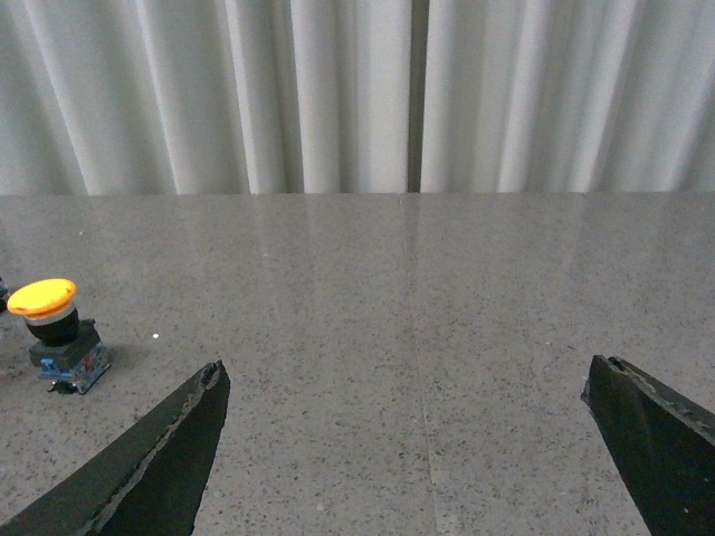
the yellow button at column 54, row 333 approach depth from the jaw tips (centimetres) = 15.6
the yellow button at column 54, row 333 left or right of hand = left
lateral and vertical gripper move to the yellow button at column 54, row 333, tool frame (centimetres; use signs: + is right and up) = [-21.0, -11.1]
